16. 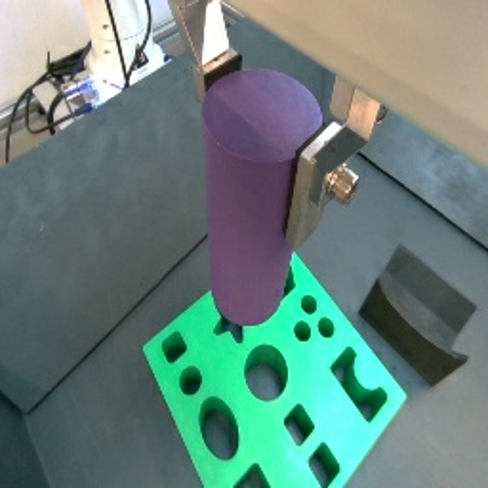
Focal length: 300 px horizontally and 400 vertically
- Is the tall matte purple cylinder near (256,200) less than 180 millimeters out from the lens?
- yes
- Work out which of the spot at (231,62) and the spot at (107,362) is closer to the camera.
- the spot at (231,62)
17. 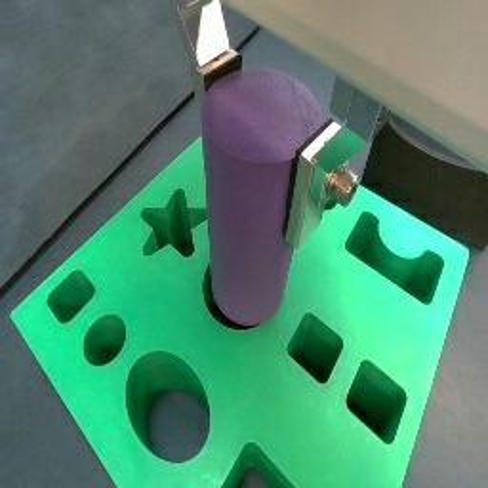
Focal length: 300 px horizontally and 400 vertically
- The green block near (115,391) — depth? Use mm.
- 172 millimeters
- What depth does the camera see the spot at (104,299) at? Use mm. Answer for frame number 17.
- 203 millimeters
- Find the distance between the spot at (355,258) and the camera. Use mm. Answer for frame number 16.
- 502 millimeters
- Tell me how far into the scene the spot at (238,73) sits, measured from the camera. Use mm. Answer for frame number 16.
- 133 millimeters
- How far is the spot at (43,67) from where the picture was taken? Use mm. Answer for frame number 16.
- 682 millimeters
